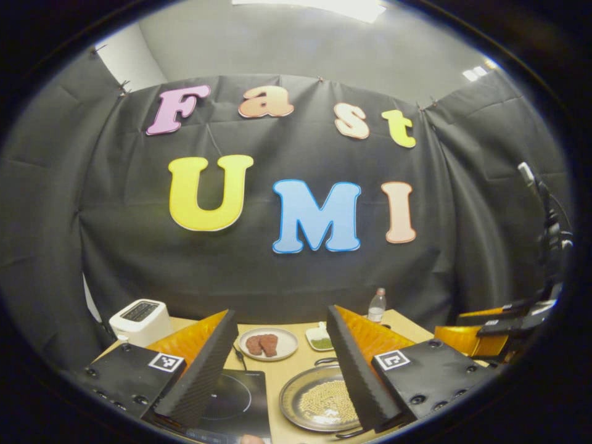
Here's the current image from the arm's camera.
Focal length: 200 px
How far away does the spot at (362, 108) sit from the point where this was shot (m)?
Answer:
0.821 m or so.
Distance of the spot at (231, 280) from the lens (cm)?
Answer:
It's roughly 71.6 cm from the lens.
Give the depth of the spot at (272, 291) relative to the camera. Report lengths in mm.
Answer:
Estimated at 750 mm.
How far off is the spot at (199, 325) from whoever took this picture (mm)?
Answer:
Approximately 107 mm.
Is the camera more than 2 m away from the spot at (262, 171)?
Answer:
Nope.
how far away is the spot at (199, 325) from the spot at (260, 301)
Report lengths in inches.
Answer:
It's about 27.6 in.
